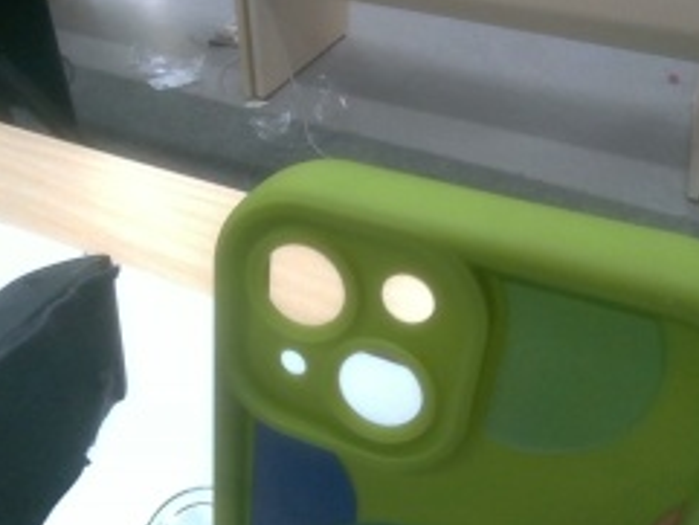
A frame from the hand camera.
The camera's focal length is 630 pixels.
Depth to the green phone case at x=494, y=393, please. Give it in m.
Seen from the camera, the green phone case at x=494, y=393 lies at a depth of 0.086 m.
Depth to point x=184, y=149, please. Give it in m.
Seen from the camera, point x=184, y=149 lies at a depth of 1.591 m.
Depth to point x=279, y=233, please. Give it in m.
Seen from the camera, point x=279, y=233 lies at a depth of 0.084 m.
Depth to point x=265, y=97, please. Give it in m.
Seen from the camera, point x=265, y=97 lies at a depth of 1.802 m.
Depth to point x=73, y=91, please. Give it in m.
Seen from the camera, point x=73, y=91 lies at a depth of 1.812 m.
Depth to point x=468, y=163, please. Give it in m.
Seen from the camera, point x=468, y=163 lies at a depth of 1.565 m.
